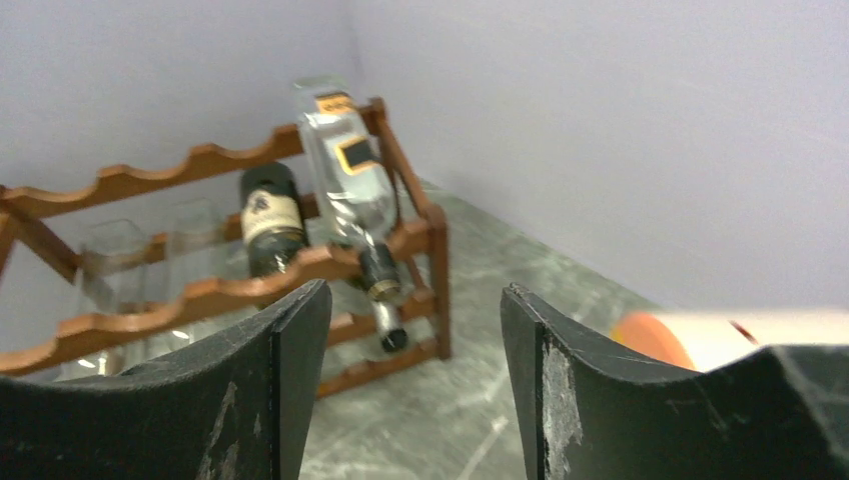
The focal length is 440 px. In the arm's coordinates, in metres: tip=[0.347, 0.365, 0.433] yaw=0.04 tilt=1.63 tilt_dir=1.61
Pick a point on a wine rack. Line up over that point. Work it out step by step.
Wine rack: pixel (89, 332)
Going straight down, the gripper lands: below the image
Gap right in the image ≈ -0.274 m
Gap up in the image ≈ 0.091 m
Image right, in the arm's axes = (cos(yaw), sin(yaw)) = (cos(0.04), sin(0.04)) = (0.999, 0.040)
Image up, in the arm's axes = (-sin(yaw), cos(yaw)) = (-0.040, 0.999)
Move = gap right × image right + gap up × image up = -0.274 × (0.999, 0.040) + 0.091 × (-0.040, 0.999) = (-0.277, 0.080) m
Goal = tip + move = (0.347, 0.365) + (-0.277, 0.080) = (0.070, 0.445) m
Distance to move = √((-0.277)² + 0.080²) = 0.288 m
Lined up already (within 0.02 m)? 0.288 ≥ 0.02, so no
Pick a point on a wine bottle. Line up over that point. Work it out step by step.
Wine bottle: pixel (275, 237)
Going straight down, the gripper lands: below the image
Gap right in the image ≈ -0.179 m
Gap up in the image ≈ 0.245 m
Image right, in the arm's axes = (cos(yaw), sin(yaw)) = (cos(0.04), sin(0.04)) = (0.999, 0.040)
Image up, in the arm's axes = (-sin(yaw), cos(yaw)) = (-0.040, 0.999)
Move = gap right × image right + gap up × image up = -0.179 × (0.999, 0.040) + 0.245 × (-0.040, 0.999) = (-0.189, 0.238) m
Goal = tip + move = (0.347, 0.365) + (-0.189, 0.238) = (0.158, 0.603) m
Distance to move = √((-0.189)² + 0.238²) = 0.304 m
Lined up already (within 0.02 m)? 0.304 ≥ 0.02, so no
